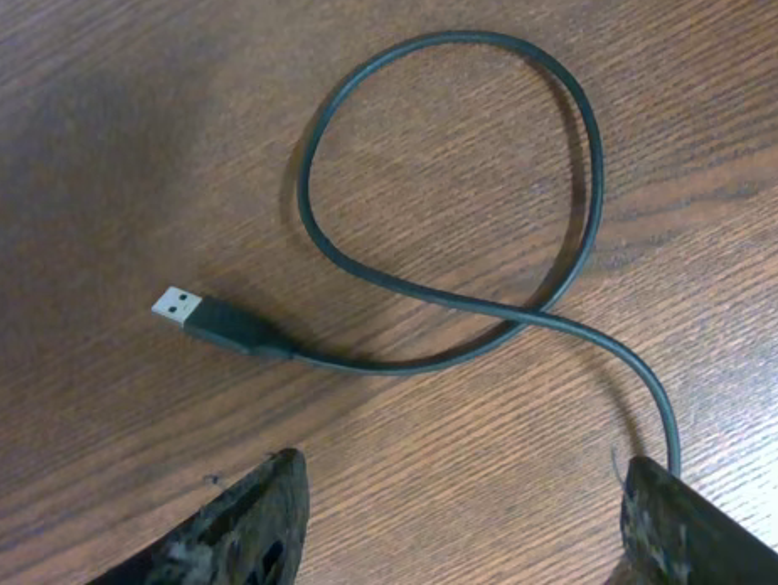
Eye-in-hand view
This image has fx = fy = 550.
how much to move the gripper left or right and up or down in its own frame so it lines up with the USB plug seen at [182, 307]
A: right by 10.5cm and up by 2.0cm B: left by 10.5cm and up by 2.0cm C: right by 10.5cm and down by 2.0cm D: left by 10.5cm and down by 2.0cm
D
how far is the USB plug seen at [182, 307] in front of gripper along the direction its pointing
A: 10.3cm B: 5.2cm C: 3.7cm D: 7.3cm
A
